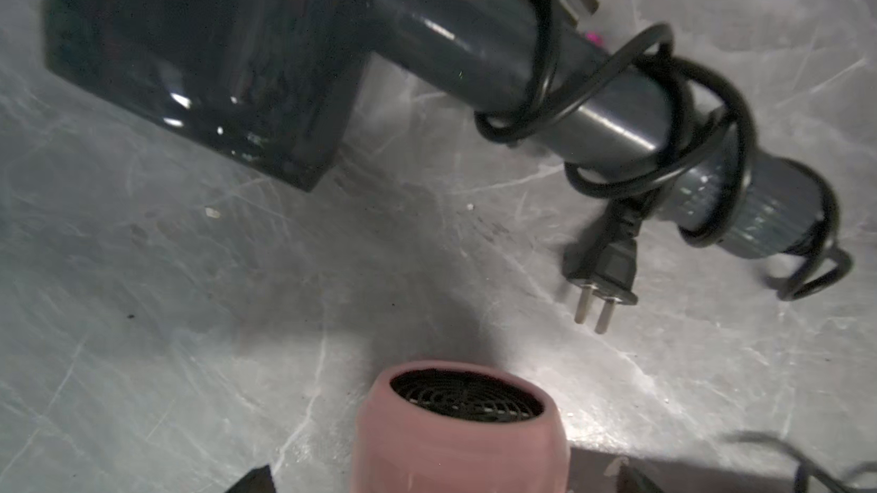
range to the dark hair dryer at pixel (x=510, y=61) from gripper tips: 116 mm
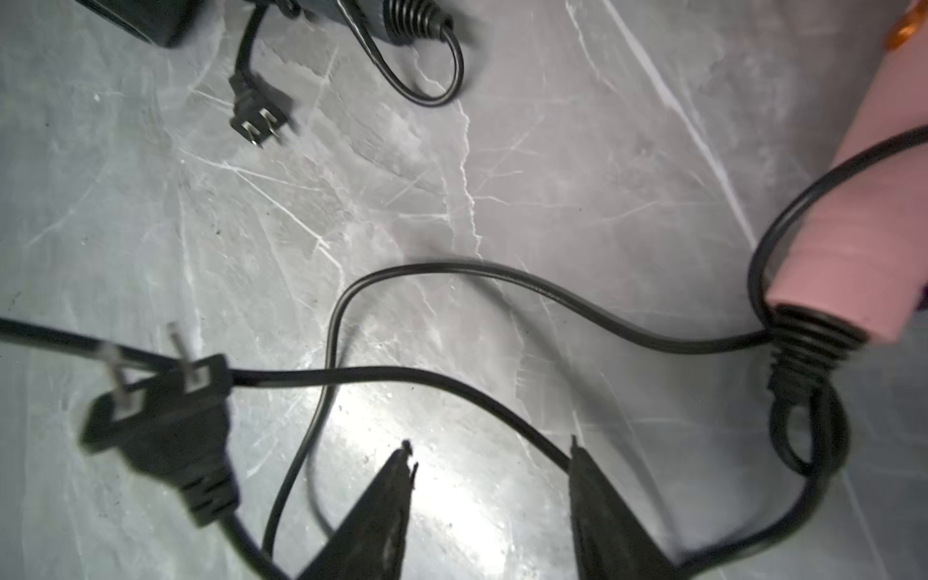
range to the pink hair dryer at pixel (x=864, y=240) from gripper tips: 137 mm
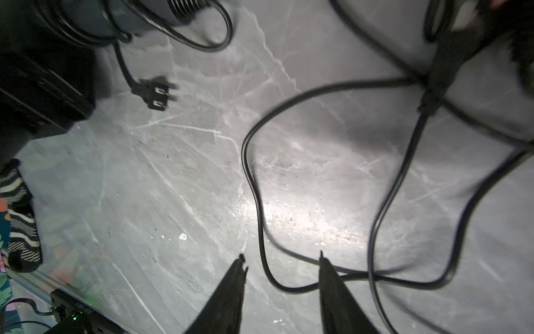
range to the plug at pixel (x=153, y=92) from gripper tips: 206 mm
